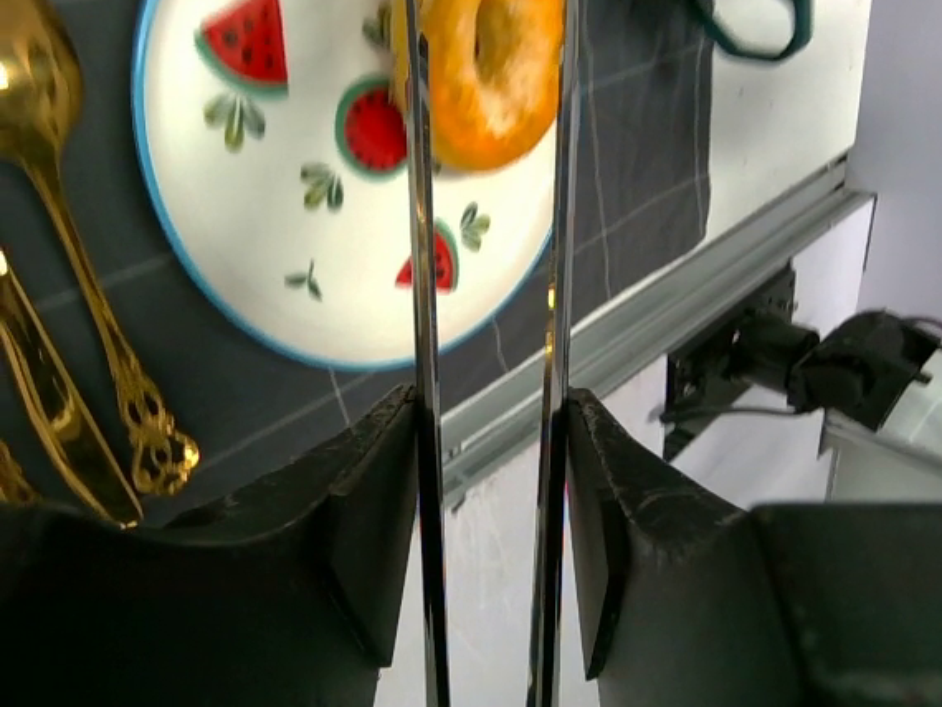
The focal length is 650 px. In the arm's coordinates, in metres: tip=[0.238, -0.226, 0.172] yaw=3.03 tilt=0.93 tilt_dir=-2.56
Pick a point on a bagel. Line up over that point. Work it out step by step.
Bagel: at (481, 42)
Spot straight below the gripper: (237, 285)
Error right in the image ≈ 0.103 m
Error up in the image ≈ 0.087 m
Image right, in the arm's axes = (cos(yaw), sin(yaw)) = (cos(3.03), sin(3.03)) = (-0.994, 0.111)
Image up, in the arm's axes = (-sin(yaw), cos(yaw)) = (-0.111, -0.994)
Move = error right · image right + error up · image up = 0.103 · (-0.994, 0.111) + 0.087 · (-0.111, -0.994) = (-0.112, -0.075) m
Goal = tip + move = (0.238, -0.226) + (-0.112, -0.075) = (0.126, -0.301) m
Length of the move = √((-0.112)² + (-0.075)²) = 0.135 m
Lined up before the move (within 0.02 m)? 0.135 ≥ 0.02, so no
